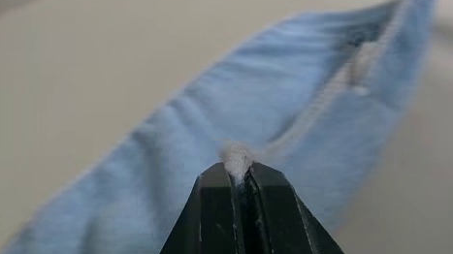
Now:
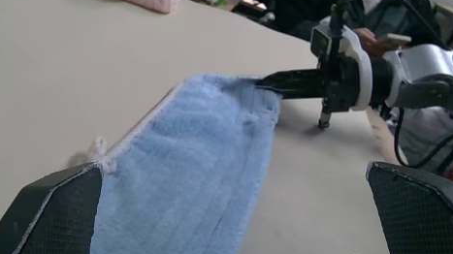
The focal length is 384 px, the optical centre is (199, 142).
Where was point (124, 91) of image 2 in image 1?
[230, 39]
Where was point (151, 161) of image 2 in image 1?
[260, 87]
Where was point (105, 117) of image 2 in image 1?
[217, 61]
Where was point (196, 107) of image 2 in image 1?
[296, 42]
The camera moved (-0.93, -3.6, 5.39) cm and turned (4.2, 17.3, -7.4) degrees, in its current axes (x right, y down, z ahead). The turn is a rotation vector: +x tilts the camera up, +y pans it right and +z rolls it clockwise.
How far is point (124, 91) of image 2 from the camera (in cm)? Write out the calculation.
Same point in image 1: (230, 39)
Lens distortion: small
Without the rotation = (230, 39) rotated by (-4.2, -17.3, 7.4) degrees = (125, 65)
Parallax in y = 65 - 91 = -26 px
Pixels from centre = 65 - 142 = -77 px
Depth = (focal length * move down - pixels from centre * move ahead) / parallax = (384 * (-3.6) - (-77) * 5.39) / (-26) = (-1382.4 - (-415.03)) / (-26) = -967.37 / (-26) = 37.2 cm
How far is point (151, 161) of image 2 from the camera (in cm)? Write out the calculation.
Same point in image 1: (260, 87)
Lens distortion: small
Without the rotation = (260, 87) rotated by (-4.2, -17.3, 7.4) degrees = (148, 116)
Parallax in y = 116 - 161 = -45 px
Pixels from centre = 116 - 142 = -26 px
Depth = (focal length * move down - pixels from centre * move ahead) / parallax = (384 * (-3.6) - (-26) * 5.39) / (-45) = (-1382.4 - (-140.14)) / (-45) = -1242.26 / (-45) = 27.6 cm
